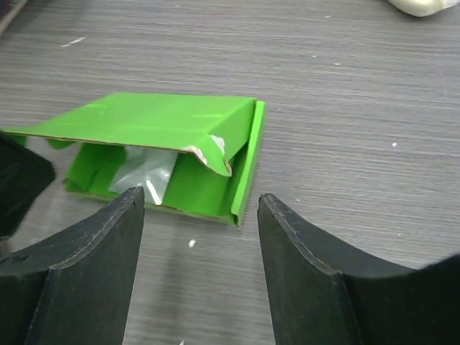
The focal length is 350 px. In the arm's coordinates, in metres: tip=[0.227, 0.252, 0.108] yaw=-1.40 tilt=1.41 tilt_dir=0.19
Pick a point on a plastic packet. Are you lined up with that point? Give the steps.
Plastic packet: pixel (146, 169)
Where the gripper would land if lowered vertically: (216, 259)
Gap right in the image ≈ -0.045 m
Gap up in the image ≈ 0.055 m
Image right, in the arm's axes = (cos(yaw), sin(yaw)) = (cos(-1.40), sin(-1.40)) = (0.170, -0.985)
Image up, in the arm's axes = (-sin(yaw), cos(yaw)) = (0.985, 0.170)
Move = gap right × image right + gap up × image up = -0.045 × (0.170, -0.985) + 0.055 × (0.985, 0.170) = (0.047, 0.054) m
Goal = tip + move = (0.227, 0.252) + (0.047, 0.054) = (0.274, 0.306) m
Length of the move = √(0.047² + 0.054²) = 0.072 m
Lined up (within 0.02 m)? 0.072 ≥ 0.02, so no
